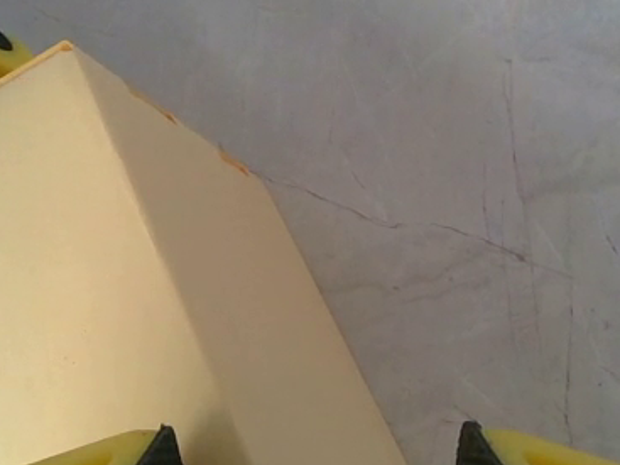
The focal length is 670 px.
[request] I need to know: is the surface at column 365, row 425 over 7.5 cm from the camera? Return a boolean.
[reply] true
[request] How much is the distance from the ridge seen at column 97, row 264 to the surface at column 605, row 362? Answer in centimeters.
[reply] Around 13 cm.
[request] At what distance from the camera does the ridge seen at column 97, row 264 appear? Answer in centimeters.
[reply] Somewhere near 11 cm.
